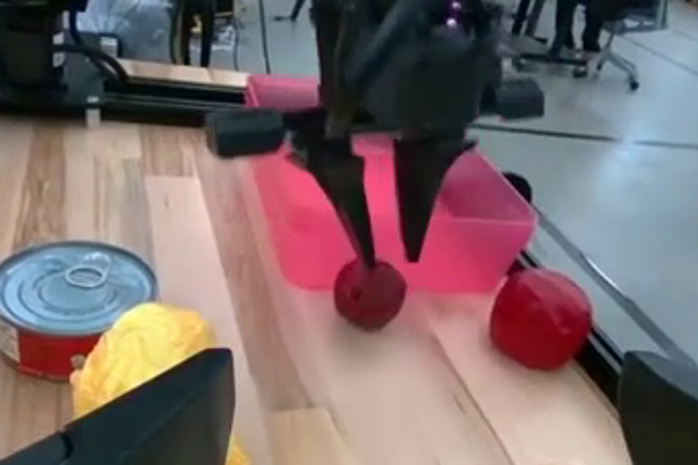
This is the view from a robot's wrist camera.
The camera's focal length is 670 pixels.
1. A stop to keep the dark red apple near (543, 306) from being dragged toward the gripper should go on which side of the dark red apple, left or right, in the camera's view?
Left.
2. Pushing the dark red apple from its left side in the image, would it travel toward the edge or the middle of the photo?
The edge.
